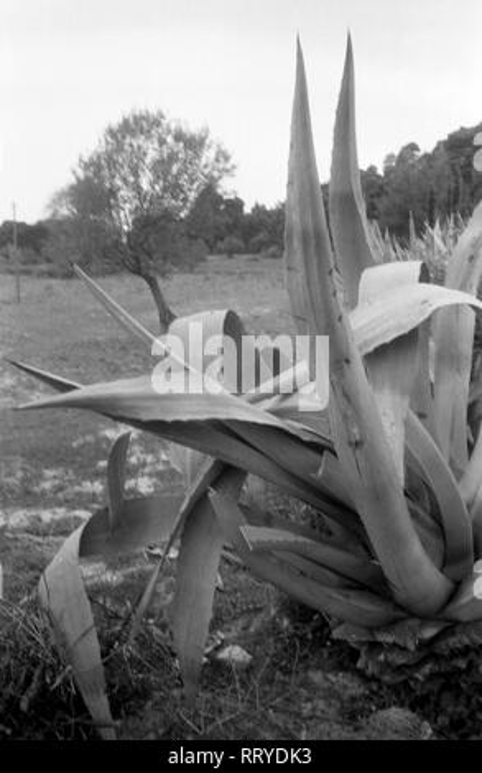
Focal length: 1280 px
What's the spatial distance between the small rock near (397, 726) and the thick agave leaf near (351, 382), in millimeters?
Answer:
985 millimeters.
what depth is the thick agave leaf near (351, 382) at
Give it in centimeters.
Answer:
300.8 centimeters.
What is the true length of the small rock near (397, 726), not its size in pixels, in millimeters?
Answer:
175 millimeters.
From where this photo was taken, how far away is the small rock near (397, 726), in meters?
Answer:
3.370 meters.
